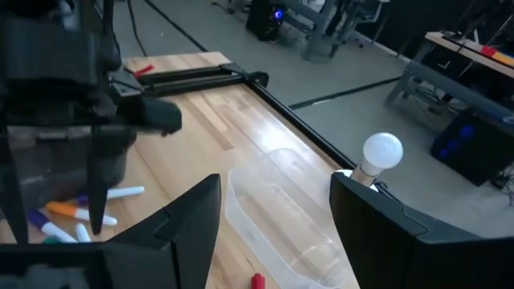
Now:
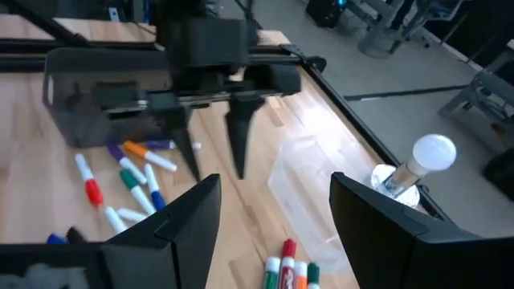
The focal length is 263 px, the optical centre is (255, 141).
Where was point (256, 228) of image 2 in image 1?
[218, 270]
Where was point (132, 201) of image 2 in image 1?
hidden
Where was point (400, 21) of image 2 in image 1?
[334, 27]
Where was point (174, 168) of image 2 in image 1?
[114, 221]
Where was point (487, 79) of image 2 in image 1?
[416, 69]
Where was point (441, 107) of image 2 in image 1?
[384, 99]
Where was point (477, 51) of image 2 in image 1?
[403, 45]
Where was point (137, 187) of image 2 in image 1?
hidden
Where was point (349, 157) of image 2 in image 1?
[306, 169]
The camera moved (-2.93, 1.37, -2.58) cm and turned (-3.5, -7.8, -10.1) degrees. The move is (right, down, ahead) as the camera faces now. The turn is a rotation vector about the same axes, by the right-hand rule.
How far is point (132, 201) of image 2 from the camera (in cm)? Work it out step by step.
In image 1: hidden, so can't triangulate
Depth by eye ≈ 35.2 cm
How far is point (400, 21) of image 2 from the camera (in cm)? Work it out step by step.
In image 1: (334, 27)
Lens distortion: small
Without the rotation = (334, 27) rotated by (3.5, 7.8, 10.1) degrees = (400, 21)
Parallax in x = 400 - 400 = 0 px, too small to triangulate
Depth by eye ≈ 326.0 cm
